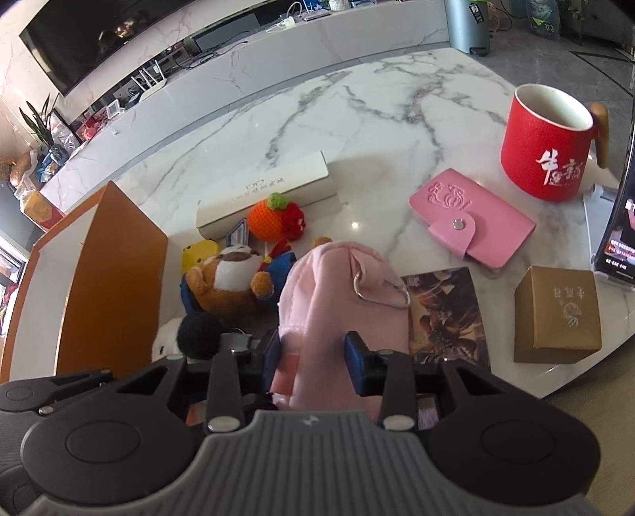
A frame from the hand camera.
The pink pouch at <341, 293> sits 146 millimeters from the camera.
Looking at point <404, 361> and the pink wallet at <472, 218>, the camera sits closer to point <404, 361>.
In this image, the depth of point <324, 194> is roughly 296 millimeters.
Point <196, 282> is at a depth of 214 millimeters.
